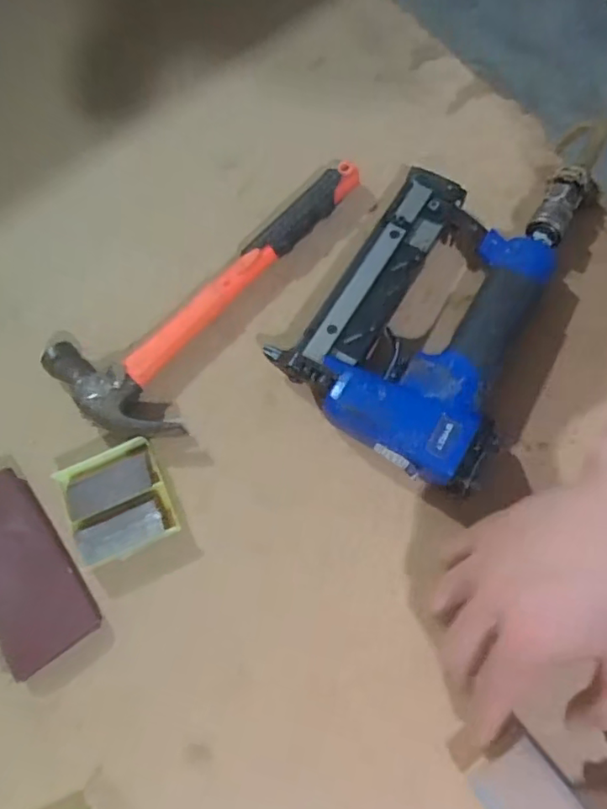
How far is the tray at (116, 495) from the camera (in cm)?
35.9
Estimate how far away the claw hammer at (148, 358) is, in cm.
38.8
